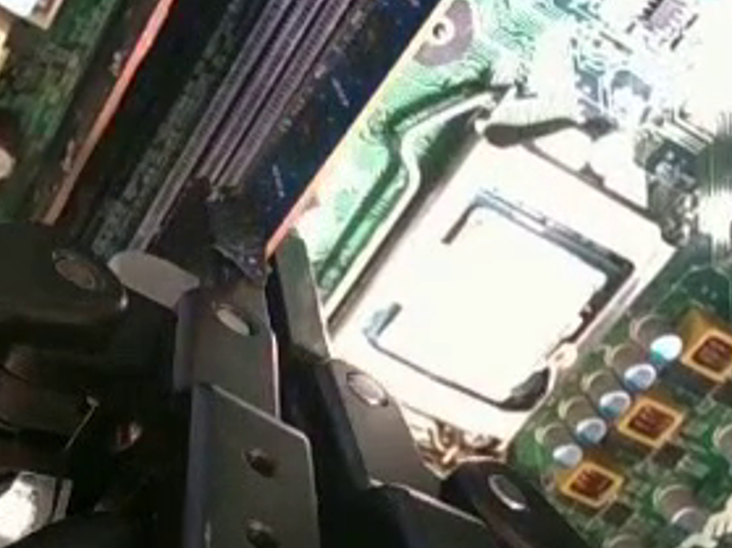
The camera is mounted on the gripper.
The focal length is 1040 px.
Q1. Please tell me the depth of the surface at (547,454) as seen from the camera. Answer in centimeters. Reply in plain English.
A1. From the viewpoint of this photo, the surface at (547,454) is 22.3 centimeters away.

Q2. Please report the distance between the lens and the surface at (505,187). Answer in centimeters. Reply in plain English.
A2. Along the camera's viewing axis, the surface at (505,187) is 19.1 centimeters out.

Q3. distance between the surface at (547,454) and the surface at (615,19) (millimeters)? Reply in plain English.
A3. A straight line from the surface at (547,454) to the surface at (615,19) would be 89 millimeters long.

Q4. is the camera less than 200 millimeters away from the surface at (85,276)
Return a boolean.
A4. True

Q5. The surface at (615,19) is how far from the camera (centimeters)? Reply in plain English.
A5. The depth of the surface at (615,19) is 18.3 centimeters.

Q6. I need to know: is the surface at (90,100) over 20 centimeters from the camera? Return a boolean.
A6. False

